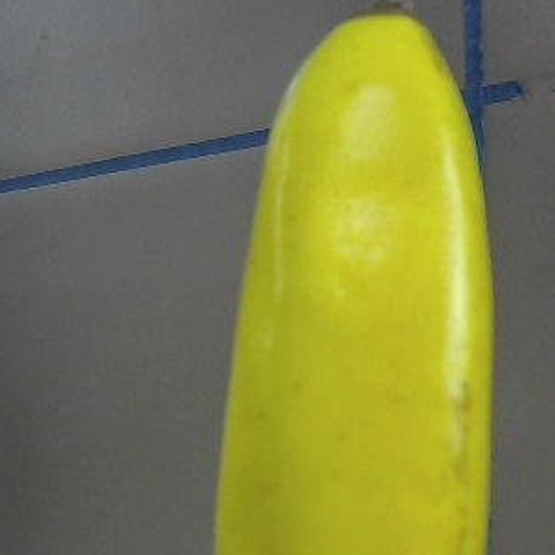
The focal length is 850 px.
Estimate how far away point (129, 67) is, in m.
0.582
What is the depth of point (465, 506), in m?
0.118
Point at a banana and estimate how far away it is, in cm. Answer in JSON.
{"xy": [353, 497], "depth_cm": 11.6}
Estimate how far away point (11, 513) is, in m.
0.583
